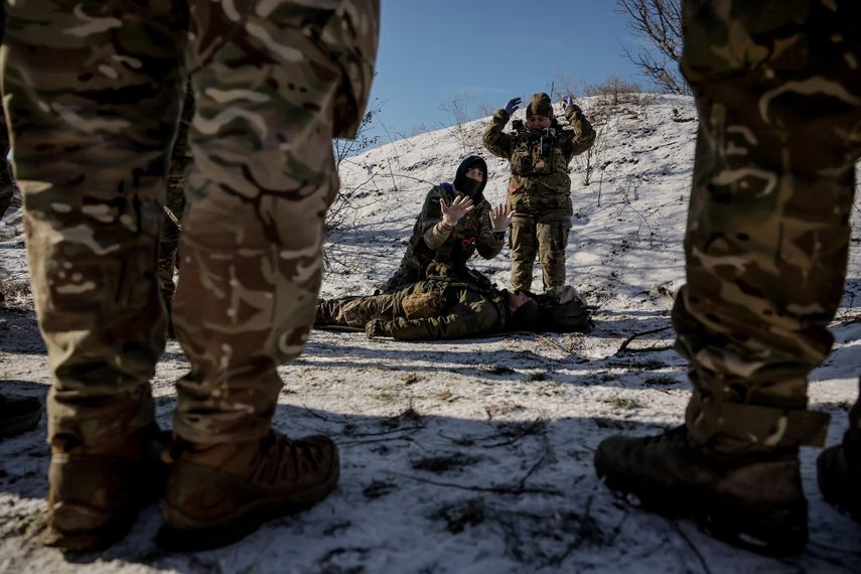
**Question:** Tell me how wide the combat boot seen at [712, 488] is.
**Answer:** 11.2cm

**Question:** Need to know how long the boot sole seen at [721, 517] is before moving on.
**Answer:** 32.3cm

**Question:** Judging true size rather than image size, which is larger, the combat boot seen at [712, 488] or the trouser cuff seen at [755, 424]?
**Answer:** the combat boot

**Question:** Length of the straight line joining the boot sole seen at [721, 517] and the trouser cuff seen at [755, 424]?
**Answer:** 15.0cm

